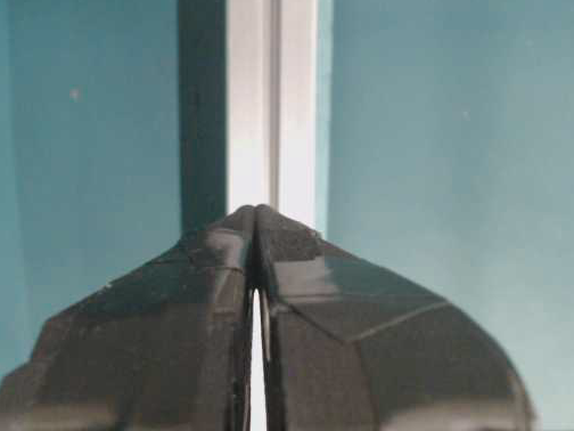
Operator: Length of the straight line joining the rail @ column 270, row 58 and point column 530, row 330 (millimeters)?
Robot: Around 170 mm.
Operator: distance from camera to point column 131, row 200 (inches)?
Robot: About 12 in from the camera.
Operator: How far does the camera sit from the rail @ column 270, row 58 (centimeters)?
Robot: About 28 cm from the camera.
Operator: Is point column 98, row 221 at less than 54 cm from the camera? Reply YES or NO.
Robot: YES
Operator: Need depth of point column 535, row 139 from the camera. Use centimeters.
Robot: Looks like 31 cm.
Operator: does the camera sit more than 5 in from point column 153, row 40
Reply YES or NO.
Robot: YES
